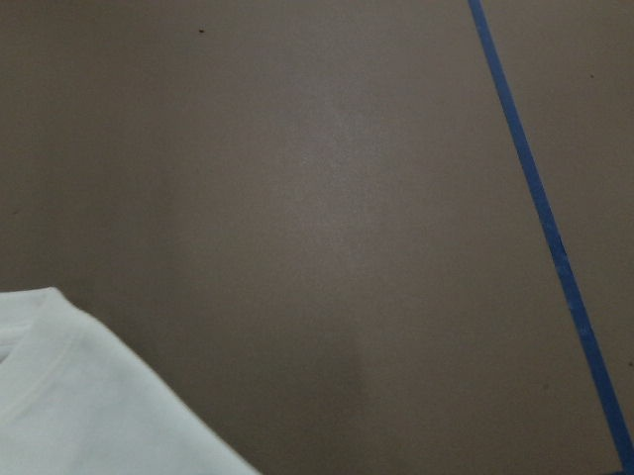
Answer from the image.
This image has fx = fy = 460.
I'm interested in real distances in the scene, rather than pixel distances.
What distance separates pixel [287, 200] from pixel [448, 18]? 0.206 metres
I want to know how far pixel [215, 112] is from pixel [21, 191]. 0.127 metres
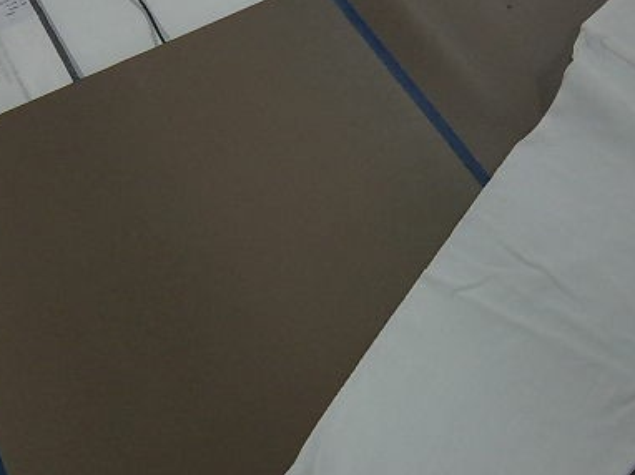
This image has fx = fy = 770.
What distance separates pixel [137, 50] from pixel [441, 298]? 0.436 metres
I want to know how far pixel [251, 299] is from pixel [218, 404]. 0.078 metres
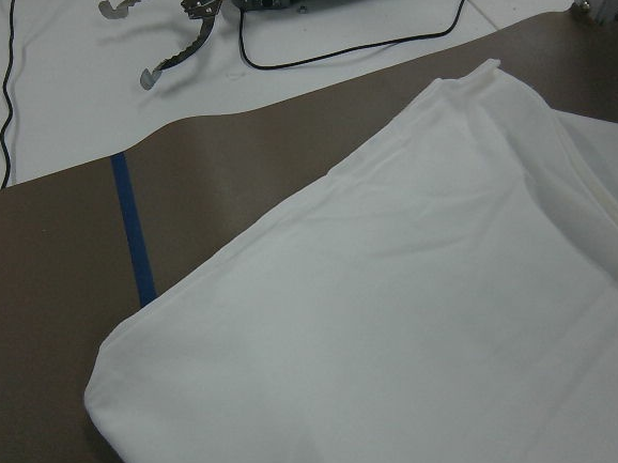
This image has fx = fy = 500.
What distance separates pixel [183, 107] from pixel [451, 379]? 0.403 metres
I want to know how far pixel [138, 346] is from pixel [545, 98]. 0.311 metres
